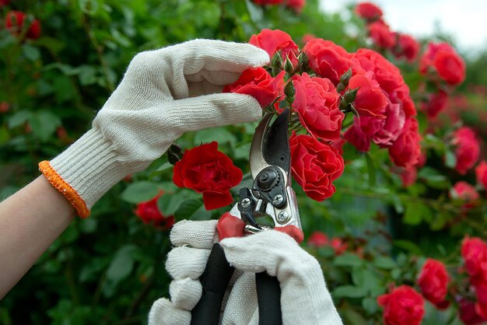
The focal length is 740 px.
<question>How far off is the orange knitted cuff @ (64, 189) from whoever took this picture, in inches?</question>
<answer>23.8 inches</answer>
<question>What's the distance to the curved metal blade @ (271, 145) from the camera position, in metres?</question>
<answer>0.618 metres</answer>
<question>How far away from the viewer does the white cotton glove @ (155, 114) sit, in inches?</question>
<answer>24.1 inches</answer>
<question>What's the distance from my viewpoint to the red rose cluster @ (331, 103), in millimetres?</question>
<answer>625 millimetres</answer>
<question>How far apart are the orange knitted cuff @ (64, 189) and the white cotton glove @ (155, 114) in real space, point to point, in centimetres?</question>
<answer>9.5 centimetres</answer>
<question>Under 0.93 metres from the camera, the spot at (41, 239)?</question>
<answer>Yes</answer>
